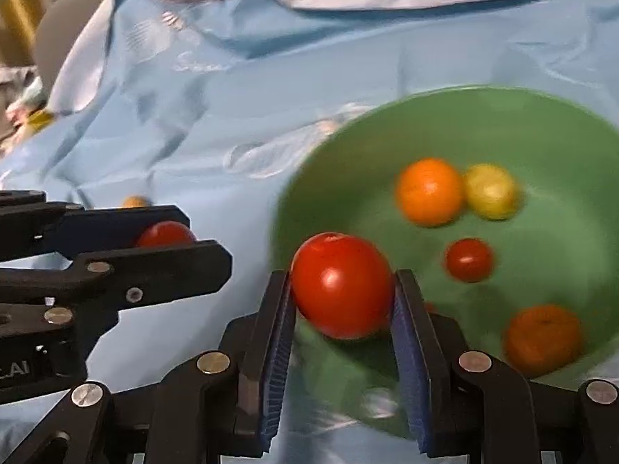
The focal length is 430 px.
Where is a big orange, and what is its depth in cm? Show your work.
Location: (431, 186)
Endpoints: (419, 161), (440, 225)
Apparent size = √((440 − 419)² + (225 − 161)²) = 67 px
True size ≈ 4.4 cm
Depth = focal length × true size / apparent size = 430 × 4.4 / 67 = 28.2 cm
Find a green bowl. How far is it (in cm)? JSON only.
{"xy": [584, 242], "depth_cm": 23.3}
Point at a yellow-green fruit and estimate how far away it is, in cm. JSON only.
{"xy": [491, 192], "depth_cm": 26.4}
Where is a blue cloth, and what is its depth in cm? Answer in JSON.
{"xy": [203, 105], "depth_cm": 50.9}
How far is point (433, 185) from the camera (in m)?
0.27
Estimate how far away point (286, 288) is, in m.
0.11
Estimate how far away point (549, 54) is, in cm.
39.3
